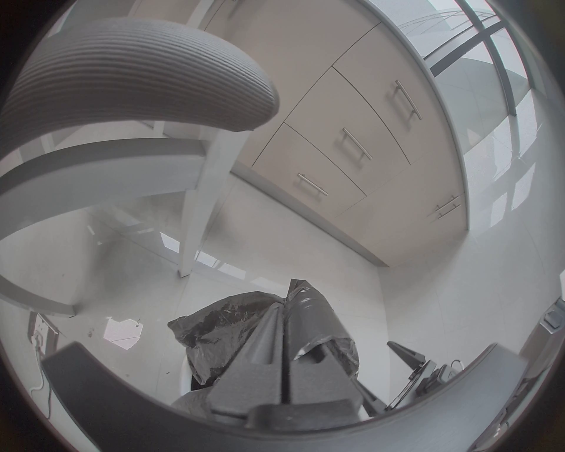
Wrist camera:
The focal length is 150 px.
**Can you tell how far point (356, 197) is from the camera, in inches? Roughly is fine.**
24 in

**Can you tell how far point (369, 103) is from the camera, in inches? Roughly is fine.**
13 in

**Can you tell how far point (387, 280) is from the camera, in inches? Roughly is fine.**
40 in

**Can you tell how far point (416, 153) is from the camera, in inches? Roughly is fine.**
16 in

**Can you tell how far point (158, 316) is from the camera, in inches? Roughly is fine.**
11 in

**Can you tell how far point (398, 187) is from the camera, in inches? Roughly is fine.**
21 in

